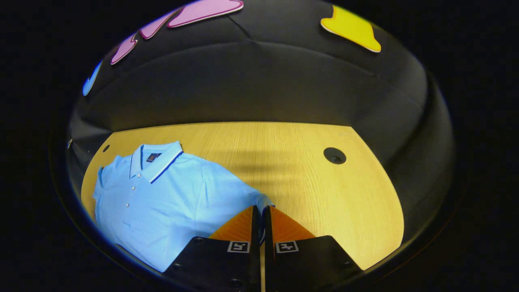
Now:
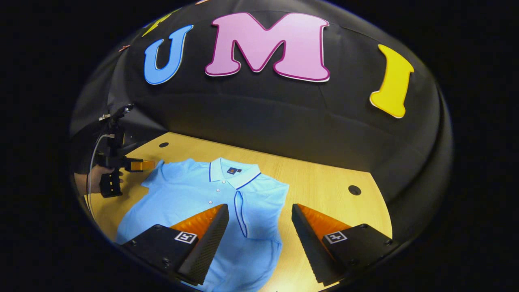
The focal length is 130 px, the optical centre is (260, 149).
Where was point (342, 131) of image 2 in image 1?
[287, 65]
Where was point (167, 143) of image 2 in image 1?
[108, 146]
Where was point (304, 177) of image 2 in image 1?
[246, 145]
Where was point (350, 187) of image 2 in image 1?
[326, 151]
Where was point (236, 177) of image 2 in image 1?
[152, 166]
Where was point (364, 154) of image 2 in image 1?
[337, 101]
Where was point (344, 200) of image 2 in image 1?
[319, 172]
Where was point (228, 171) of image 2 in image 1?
[148, 159]
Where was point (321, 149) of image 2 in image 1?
[265, 101]
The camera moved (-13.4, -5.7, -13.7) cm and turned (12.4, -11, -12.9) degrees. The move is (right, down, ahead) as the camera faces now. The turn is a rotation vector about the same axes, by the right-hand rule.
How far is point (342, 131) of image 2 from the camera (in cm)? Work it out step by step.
Match in image 1: (287, 65)
Lens distortion: too large to triangulate
Depth ≈ 36.3 cm
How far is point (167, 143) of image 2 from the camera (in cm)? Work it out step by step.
Match in image 1: (108, 146)
Lens distortion: too large to triangulate
Depth ≈ 55.7 cm
